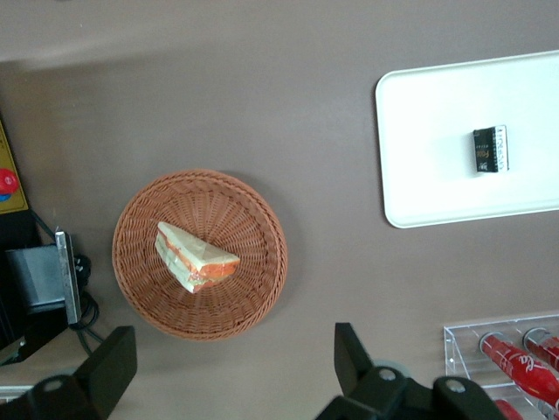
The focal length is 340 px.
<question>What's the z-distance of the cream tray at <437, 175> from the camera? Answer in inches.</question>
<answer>Approximately 23.2 inches</answer>
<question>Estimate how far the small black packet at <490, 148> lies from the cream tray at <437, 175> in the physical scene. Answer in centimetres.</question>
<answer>Approximately 8.9 centimetres</answer>
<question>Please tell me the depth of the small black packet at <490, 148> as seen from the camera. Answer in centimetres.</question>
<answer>Approximately 54.1 centimetres</answer>
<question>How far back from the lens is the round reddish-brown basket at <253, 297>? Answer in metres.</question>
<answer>Approximately 0.597 metres</answer>
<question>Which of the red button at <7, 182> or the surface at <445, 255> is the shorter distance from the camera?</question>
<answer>The red button at <7, 182></answer>
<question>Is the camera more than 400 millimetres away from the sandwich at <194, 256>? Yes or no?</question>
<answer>Yes</answer>
